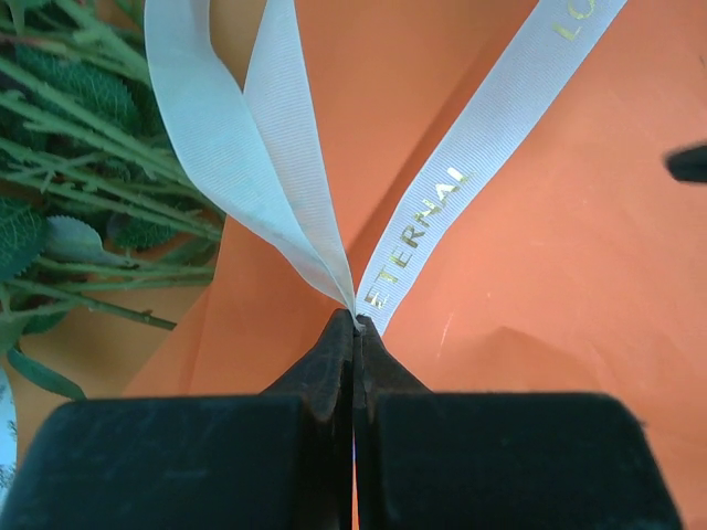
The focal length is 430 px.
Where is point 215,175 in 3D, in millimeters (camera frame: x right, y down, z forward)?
(-40, -28, 131)

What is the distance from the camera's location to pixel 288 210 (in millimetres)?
136

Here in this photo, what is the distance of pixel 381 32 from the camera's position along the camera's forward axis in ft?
0.49

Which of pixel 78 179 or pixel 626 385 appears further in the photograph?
pixel 626 385

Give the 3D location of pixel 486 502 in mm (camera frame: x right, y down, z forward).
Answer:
(9, 16, 29)

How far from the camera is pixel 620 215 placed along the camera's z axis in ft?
0.57

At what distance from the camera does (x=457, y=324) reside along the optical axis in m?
0.18

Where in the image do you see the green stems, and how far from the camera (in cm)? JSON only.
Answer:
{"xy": [122, 194], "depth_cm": 16.8}

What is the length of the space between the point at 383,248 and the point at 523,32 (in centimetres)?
9.0

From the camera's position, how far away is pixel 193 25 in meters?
0.15

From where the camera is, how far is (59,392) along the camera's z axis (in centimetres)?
20.2

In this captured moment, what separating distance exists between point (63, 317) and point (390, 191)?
0.495 ft

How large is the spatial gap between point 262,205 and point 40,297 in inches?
4.39

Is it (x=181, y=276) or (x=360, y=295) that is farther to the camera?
(x=181, y=276)

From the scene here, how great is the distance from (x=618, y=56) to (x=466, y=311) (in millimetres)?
110

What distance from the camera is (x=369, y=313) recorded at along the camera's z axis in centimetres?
16.2

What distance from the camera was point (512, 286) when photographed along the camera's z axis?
0.18 metres

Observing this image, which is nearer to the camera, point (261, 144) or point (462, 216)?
point (261, 144)
